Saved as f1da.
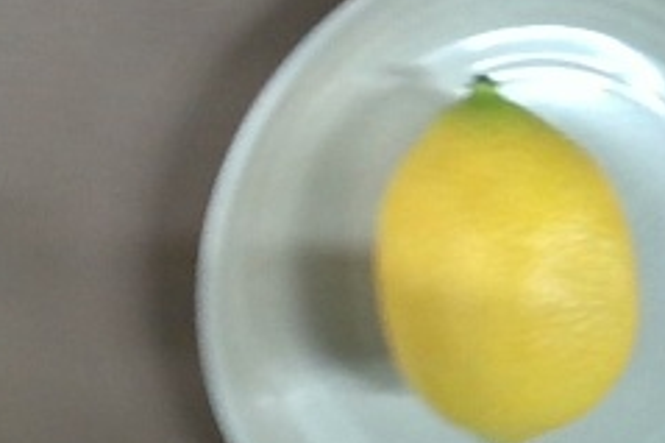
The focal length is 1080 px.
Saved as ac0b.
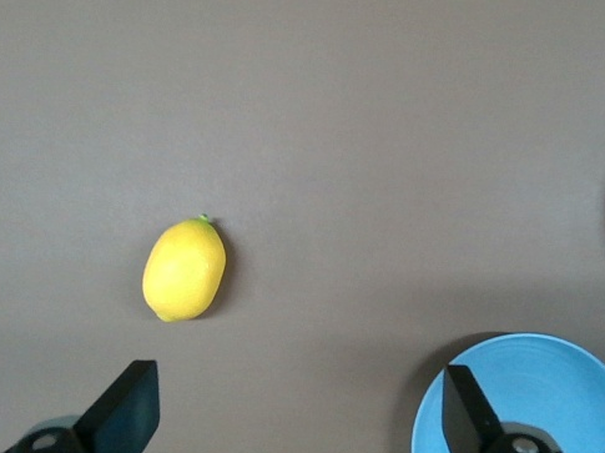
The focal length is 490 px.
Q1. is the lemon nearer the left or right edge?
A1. left

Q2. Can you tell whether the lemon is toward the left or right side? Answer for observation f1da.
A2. right

